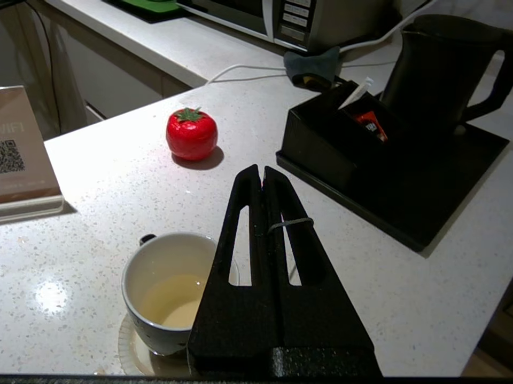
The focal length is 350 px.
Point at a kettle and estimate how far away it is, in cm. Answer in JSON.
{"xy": [450, 43], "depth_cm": 45.9}
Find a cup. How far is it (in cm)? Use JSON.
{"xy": [168, 268], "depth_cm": 30.7}
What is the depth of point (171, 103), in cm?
64.9
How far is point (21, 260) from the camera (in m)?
0.383
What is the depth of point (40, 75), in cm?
158.2
